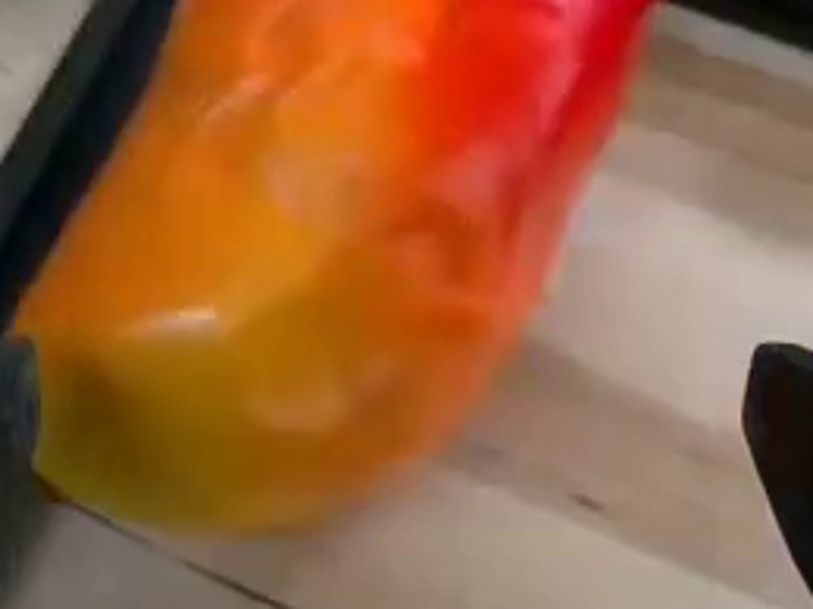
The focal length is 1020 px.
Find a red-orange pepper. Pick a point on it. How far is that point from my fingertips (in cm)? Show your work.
Where the fingertips would meet: pixel (416, 391), depth ≈ 11.0 cm
Red-orange pepper: pixel (286, 295), depth ≈ 11.6 cm
Ahead = object depth − fingertip depth = 11.6 − 11.0 = 0.6 cm
Right of the fingertips ≈ -1.4 cm
Down from the fingertips ≈ -1.0 cm
Distance = √(ahead² + right² + down²) = √(0.6² + (-1.4)² + (-1.0)²) = 1.8 cm
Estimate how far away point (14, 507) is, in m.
0.098
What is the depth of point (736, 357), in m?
0.162
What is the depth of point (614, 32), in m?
0.140
